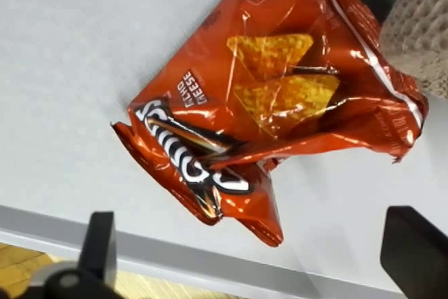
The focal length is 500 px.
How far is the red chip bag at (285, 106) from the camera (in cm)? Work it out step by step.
Physical span ≈ 12.1 cm
Opposite edges: (191, 212), (370, 13)
Span in the image = √((370 - 191)² + (212 - 13)²) = 268 px
Distance = focal length · physical span / span in the image = 500 · 12.1 / 268 = 22.6 cm
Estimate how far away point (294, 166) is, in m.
0.292
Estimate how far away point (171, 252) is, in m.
0.332
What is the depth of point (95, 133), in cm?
30.4
